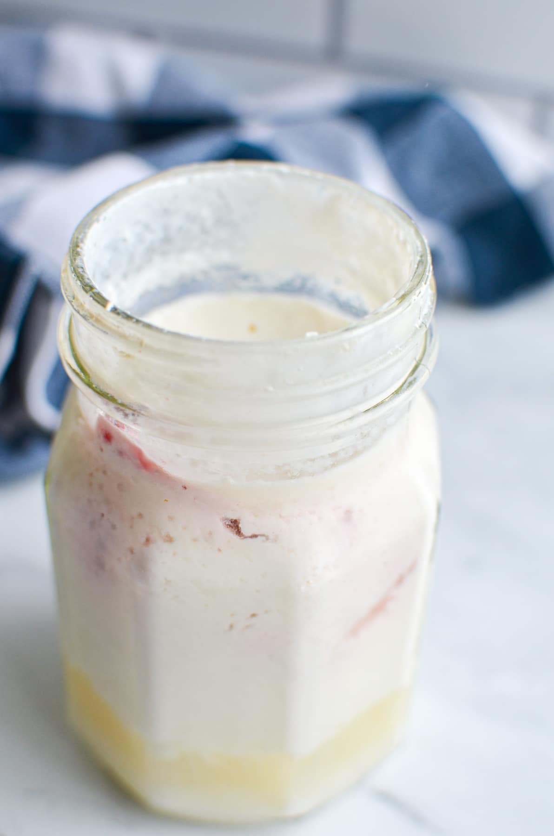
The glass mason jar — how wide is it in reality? around 7.7 cm
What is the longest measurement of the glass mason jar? around 13.0 cm
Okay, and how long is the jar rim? around 6.9 cm
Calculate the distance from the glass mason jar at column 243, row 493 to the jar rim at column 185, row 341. around 3.4 cm
